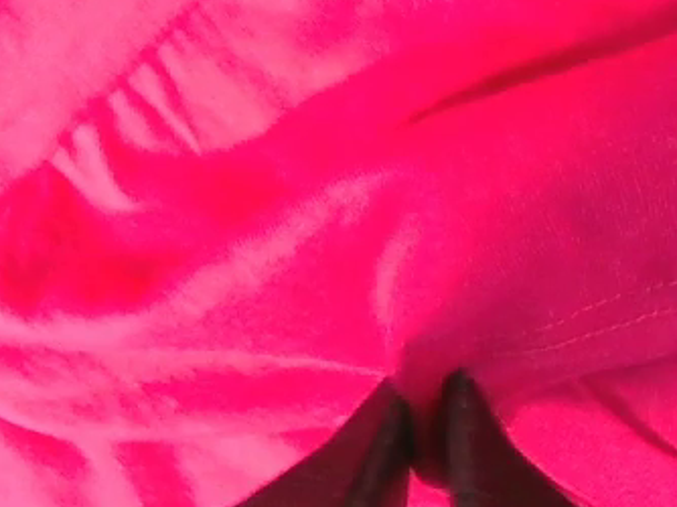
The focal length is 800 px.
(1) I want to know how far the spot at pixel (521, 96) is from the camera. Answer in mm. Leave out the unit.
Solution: 125
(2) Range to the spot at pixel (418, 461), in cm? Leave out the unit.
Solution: 15
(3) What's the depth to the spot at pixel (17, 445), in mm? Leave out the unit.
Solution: 192
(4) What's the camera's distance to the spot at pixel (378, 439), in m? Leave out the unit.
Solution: 0.11
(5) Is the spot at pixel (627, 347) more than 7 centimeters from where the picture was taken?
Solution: yes
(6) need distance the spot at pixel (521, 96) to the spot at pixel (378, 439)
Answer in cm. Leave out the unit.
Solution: 6
